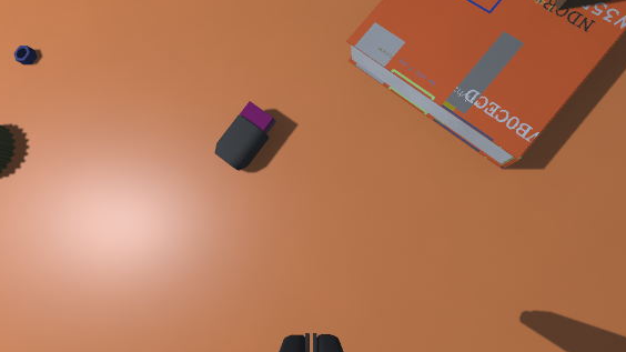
Depth-wise, the plug at <244, 137> or the nut at <24, 54>: which comes first? the plug
camera to the book at <490, 53> distance pls 7.7 inches
Is the camera more than 5 inches away from pixel <8, 294>? Yes or no? yes
At what distance from the camera does pixel <624, 248> appear? 7.4 inches
